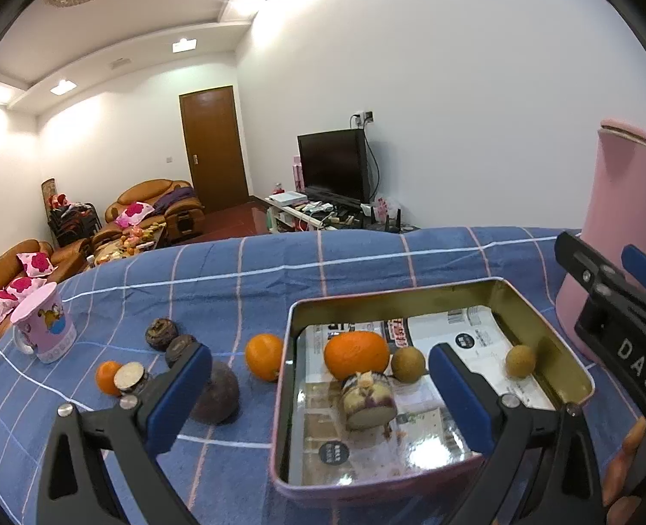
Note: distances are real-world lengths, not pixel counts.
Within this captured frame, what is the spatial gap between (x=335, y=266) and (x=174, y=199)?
11.330ft

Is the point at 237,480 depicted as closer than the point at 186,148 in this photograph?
Yes

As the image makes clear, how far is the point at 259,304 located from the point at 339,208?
4.768 feet

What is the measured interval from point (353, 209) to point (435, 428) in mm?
1464

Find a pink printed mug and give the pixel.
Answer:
[42,325]

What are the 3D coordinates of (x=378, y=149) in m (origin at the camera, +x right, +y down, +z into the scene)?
(0.332, -0.679, 1.459)

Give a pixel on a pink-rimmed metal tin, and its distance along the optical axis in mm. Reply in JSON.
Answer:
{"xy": [283, 406], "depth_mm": 133}

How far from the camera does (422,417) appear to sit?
0.148 m

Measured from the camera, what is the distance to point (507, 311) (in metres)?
0.200

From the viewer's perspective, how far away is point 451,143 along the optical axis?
3.345 ft

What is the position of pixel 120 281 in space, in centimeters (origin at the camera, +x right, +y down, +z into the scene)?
(-28.4, 2.4, 28.8)

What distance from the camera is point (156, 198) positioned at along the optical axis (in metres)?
3.097

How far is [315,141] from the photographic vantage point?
173.2cm

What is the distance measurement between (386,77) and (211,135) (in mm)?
3382

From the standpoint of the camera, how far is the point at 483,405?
6.0cm

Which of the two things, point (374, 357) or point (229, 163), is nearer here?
point (374, 357)

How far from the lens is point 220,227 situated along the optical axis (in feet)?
10.753

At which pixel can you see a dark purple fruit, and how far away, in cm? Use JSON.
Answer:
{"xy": [217, 396], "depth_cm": 14.6}

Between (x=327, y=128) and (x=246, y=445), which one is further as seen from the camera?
(x=327, y=128)

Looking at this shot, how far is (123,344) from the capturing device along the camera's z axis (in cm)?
23.2
